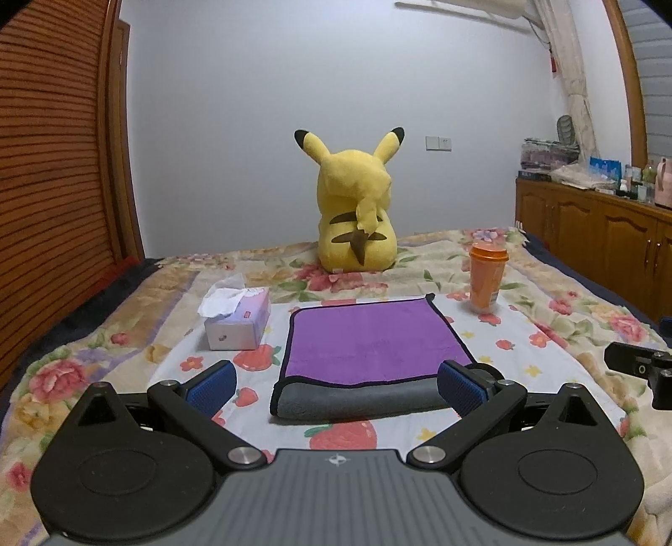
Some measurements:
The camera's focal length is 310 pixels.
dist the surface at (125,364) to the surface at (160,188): 164 cm
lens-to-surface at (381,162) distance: 90 cm
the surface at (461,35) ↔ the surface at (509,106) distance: 59 cm
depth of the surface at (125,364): 46 cm
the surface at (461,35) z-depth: 142 cm
